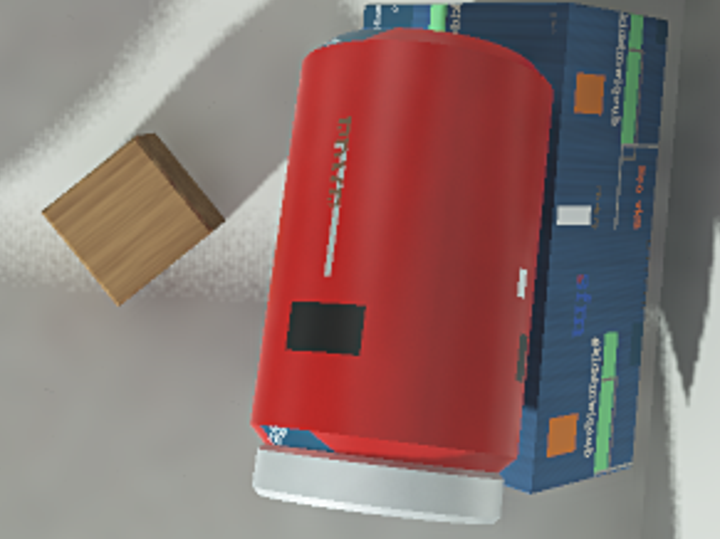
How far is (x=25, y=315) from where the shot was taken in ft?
1.782

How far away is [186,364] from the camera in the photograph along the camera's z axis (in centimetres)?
54.6

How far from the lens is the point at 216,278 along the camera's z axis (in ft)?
1.774

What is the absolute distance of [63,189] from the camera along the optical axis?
53.6 centimetres

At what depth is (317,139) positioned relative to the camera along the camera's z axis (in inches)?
14.89
